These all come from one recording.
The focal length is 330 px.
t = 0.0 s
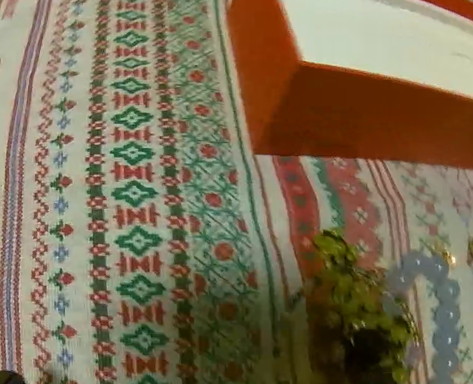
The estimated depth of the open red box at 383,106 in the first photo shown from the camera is 6 inches.
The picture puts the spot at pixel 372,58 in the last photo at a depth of 7 inches.
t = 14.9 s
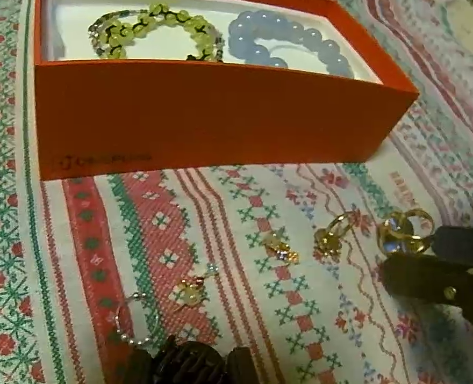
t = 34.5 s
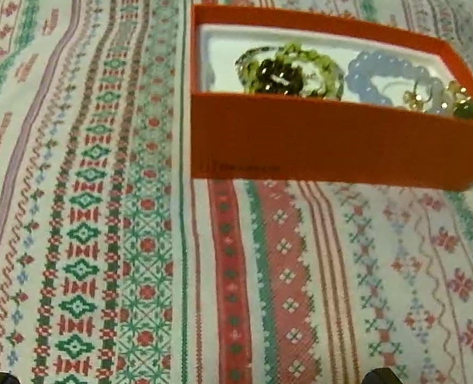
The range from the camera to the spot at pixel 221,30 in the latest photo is 9 inches.
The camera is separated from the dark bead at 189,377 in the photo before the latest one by 4 inches.
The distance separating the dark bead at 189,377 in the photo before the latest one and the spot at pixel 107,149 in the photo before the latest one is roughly 3 inches.
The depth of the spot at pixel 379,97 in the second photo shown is 7 inches.
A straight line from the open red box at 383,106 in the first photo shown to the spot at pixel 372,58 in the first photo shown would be 2 inches long.
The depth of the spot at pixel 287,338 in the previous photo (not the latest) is 5 inches.
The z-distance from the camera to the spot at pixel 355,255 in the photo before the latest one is 7 inches.
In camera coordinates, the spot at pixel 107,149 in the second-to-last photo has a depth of 5 inches.
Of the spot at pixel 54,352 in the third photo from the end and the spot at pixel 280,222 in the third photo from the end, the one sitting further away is the spot at pixel 280,222 in the third photo from the end.
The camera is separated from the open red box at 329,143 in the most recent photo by 7 inches.
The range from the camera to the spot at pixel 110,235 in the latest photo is 7 inches.
